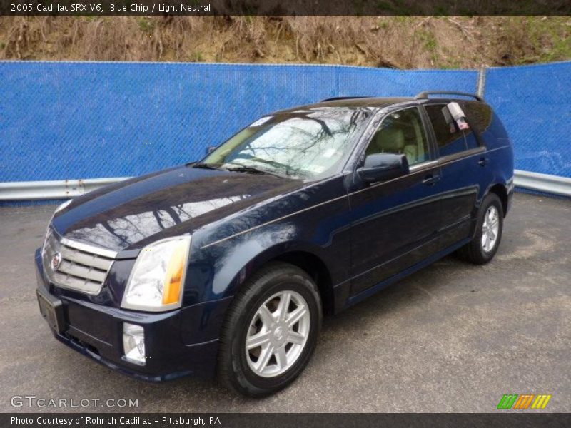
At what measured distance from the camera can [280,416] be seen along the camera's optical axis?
8.43 ft

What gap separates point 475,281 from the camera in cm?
441

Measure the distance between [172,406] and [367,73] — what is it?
742 cm

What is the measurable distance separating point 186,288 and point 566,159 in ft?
24.1

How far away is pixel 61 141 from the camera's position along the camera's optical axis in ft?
23.7

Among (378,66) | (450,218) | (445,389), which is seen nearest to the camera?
(445,389)

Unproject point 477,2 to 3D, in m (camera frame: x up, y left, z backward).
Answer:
(8.50, -7.72, -18.02)

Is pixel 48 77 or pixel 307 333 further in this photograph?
pixel 48 77

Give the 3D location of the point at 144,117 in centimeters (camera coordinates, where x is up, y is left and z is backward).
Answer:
(161, 234, -746)

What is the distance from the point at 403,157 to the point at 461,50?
14411 mm

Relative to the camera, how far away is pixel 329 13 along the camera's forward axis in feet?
43.3

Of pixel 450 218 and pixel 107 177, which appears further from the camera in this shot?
pixel 107 177

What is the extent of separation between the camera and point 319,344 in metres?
3.32

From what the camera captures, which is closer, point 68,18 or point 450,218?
point 450,218

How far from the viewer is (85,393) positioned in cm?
278

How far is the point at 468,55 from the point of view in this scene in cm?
1547

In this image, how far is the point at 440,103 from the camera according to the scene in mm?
4258

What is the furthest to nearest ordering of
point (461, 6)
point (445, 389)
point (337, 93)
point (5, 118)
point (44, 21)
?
point (461, 6), point (44, 21), point (337, 93), point (5, 118), point (445, 389)

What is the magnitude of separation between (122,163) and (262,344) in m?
5.72

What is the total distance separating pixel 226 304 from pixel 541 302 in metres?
2.99

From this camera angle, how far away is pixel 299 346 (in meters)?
2.85

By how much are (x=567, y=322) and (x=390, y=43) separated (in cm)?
1175

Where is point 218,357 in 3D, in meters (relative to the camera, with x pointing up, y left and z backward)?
(-0.78, 0.37, -2.44)
